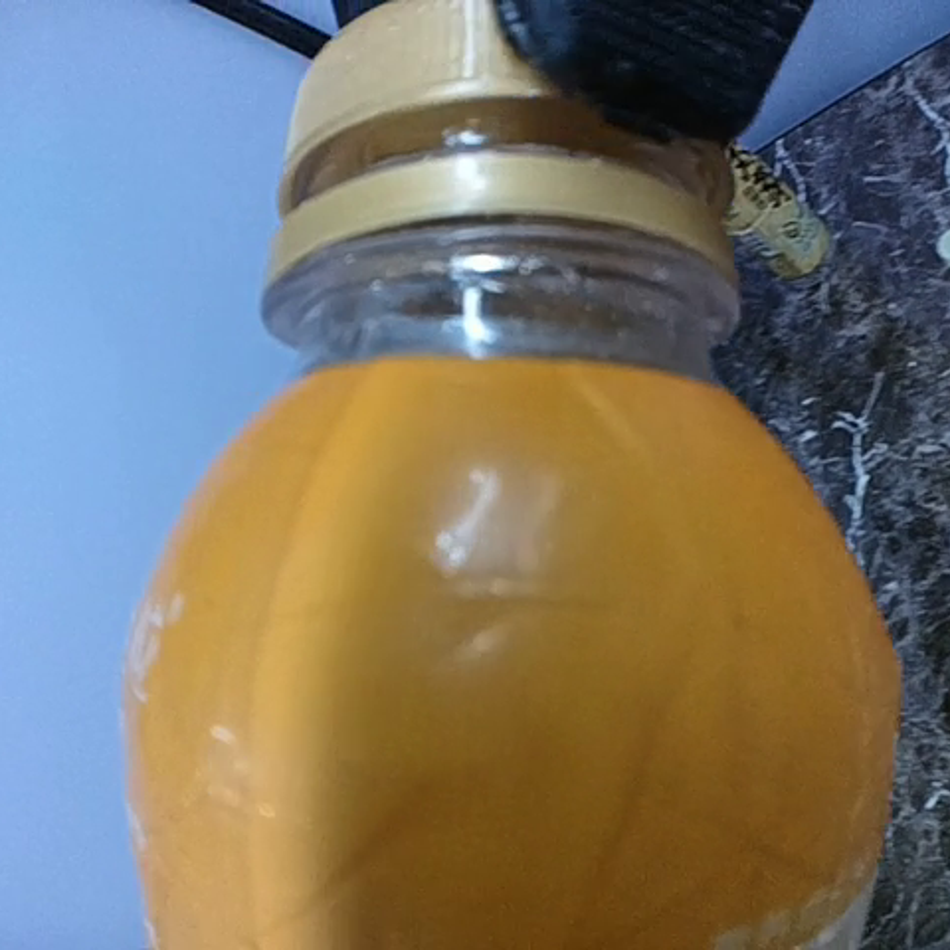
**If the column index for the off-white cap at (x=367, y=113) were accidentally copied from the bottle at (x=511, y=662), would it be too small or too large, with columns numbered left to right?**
too large

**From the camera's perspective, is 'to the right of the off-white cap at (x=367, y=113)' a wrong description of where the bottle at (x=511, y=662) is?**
no

